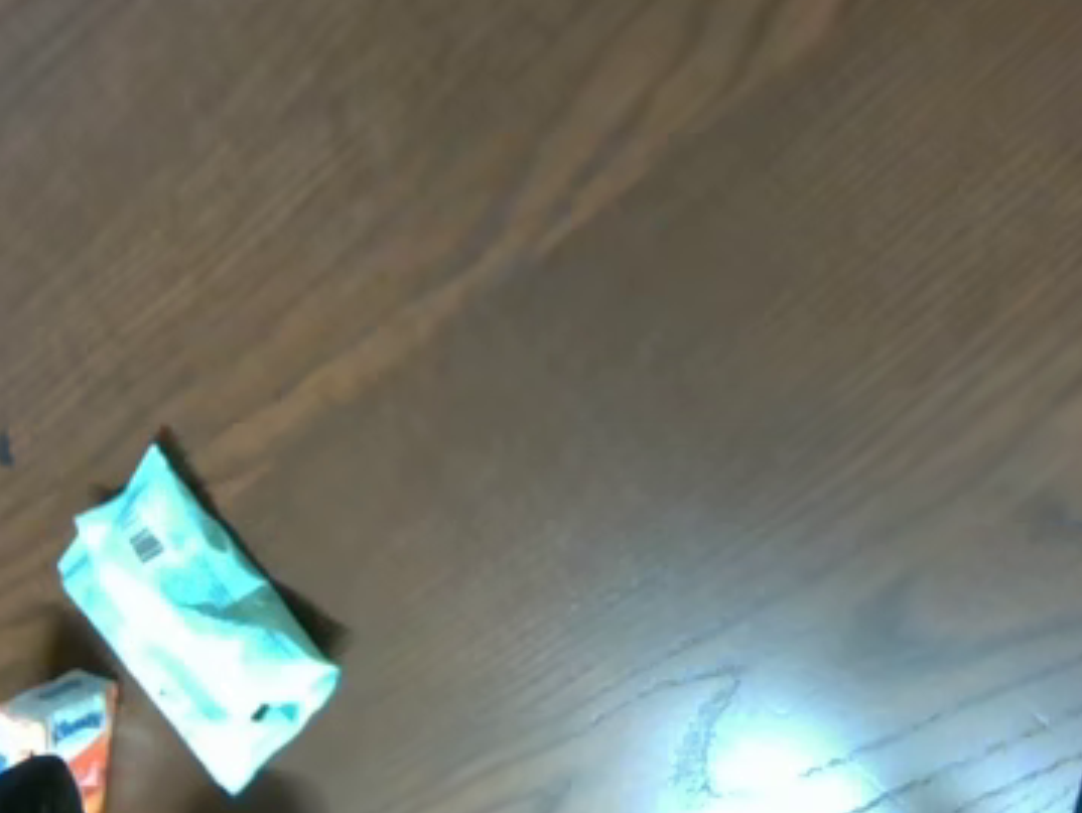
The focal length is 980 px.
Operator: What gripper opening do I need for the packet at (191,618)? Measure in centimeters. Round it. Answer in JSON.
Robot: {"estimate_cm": 7}
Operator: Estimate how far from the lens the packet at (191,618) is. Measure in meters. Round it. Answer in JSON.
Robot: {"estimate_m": 0.41}
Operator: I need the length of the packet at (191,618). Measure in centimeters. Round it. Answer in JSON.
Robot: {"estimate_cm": 13}
